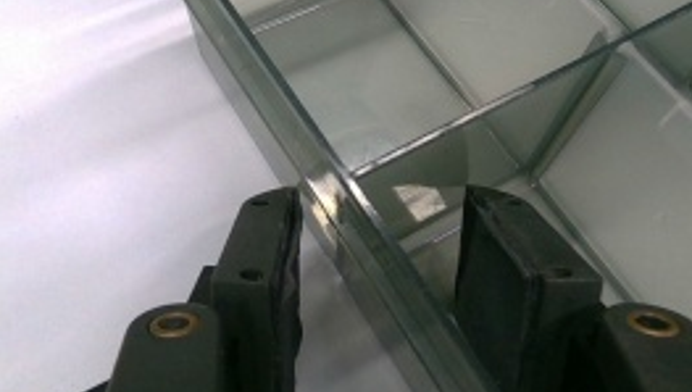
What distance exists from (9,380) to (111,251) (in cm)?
2.9

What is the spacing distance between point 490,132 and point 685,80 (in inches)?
2.84

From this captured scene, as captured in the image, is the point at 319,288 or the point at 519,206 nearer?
the point at 519,206

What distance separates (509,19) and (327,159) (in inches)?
2.13

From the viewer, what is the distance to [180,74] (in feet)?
0.43

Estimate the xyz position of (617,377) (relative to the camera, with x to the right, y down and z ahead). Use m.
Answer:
(0.030, 0.020, 0.061)

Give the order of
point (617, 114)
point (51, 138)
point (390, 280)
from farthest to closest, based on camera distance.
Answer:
point (51, 138)
point (617, 114)
point (390, 280)

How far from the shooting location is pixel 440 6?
12.5cm

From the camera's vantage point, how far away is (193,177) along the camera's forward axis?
120 millimetres

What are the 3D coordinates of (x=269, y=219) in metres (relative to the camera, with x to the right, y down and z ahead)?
(-0.012, 0.004, 0.087)

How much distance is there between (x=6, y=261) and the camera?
109mm

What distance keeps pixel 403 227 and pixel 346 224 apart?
3.8 centimetres

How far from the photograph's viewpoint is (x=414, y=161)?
83 mm

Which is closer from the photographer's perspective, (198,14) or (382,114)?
(198,14)

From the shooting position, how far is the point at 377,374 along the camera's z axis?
103 mm

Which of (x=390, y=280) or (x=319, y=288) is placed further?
(x=319, y=288)

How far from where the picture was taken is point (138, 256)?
4.39 inches

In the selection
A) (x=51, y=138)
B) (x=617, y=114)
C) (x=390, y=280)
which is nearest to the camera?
(x=390, y=280)

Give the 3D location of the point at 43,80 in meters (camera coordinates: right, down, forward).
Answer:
(-0.068, -0.026, 0.129)

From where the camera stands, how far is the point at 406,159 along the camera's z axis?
3.19 inches

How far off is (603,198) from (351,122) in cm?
5.4

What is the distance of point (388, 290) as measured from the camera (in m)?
0.07
